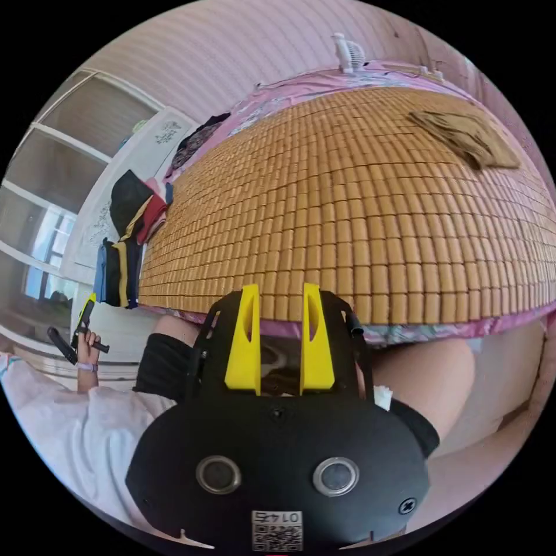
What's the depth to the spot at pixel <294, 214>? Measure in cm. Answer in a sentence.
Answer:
The spot at pixel <294, 214> is at a depth of 28.8 cm.
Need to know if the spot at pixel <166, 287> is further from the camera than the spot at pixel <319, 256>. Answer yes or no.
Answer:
Yes.
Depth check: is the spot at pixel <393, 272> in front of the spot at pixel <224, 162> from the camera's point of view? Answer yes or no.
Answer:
Yes.
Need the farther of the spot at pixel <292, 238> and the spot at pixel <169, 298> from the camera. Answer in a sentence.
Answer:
Given the spot at pixel <292, 238> and the spot at pixel <169, 298>, the farther one from the lens is the spot at pixel <169, 298>.
